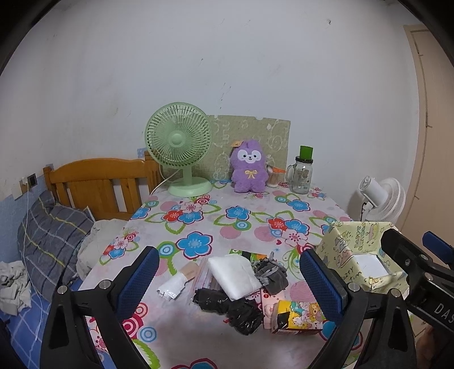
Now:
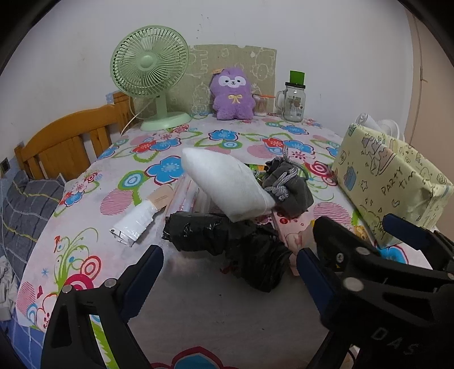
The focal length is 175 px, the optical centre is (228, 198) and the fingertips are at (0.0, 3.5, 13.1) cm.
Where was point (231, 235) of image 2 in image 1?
[230, 307]
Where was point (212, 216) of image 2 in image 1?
[222, 294]
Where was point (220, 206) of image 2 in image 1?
[225, 292]
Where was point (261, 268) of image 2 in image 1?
[244, 324]
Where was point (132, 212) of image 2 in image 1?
[171, 280]
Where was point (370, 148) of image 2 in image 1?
[338, 247]
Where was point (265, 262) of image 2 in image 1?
[247, 321]
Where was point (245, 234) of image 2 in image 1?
[236, 308]
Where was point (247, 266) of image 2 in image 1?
[237, 321]
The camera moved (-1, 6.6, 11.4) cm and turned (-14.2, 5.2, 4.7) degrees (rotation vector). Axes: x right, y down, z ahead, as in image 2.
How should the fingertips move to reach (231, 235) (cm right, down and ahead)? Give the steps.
Same point in image 1: (230, 307)
Lens distortion: too large to triangulate
Depth by eye ≈ 11.6 cm
Right of the camera = (x - centre x) * depth / focal length = (231 - 228) * 11.6 / 175 = 0.2 cm
Down from the camera = (y - centre y) * depth / focal length = (235 - 198) * 11.6 / 175 = 2.5 cm
Offset = (right, down, depth) - fingertips = (0.2, 2.5, 11.6) - (0.0, 3.5, 13.1) = (0.2, -1.0, -1.5) cm
Would the fingertips close on that exact spot? maybe
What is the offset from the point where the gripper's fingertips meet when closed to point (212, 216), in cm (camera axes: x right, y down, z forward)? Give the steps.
Same point in image 1: (222, 294)
Lens distortion: too large to triangulate
Depth by eye ≈ 13.0 cm
Right of the camera = (x - centre x) * depth / focal length = (212 - 228) * 13.0 / 175 = -1.2 cm
Down from the camera = (y - centre y) * depth / focal length = (216 - 198) * 13.0 / 175 = 1.3 cm
Offset = (right, down, depth) - fingertips = (-1.2, 1.3, 13.0) - (0.0, 3.5, 13.1) = (-1.2, -2.2, -0.1) cm
Would the fingertips close on that exact spot? no
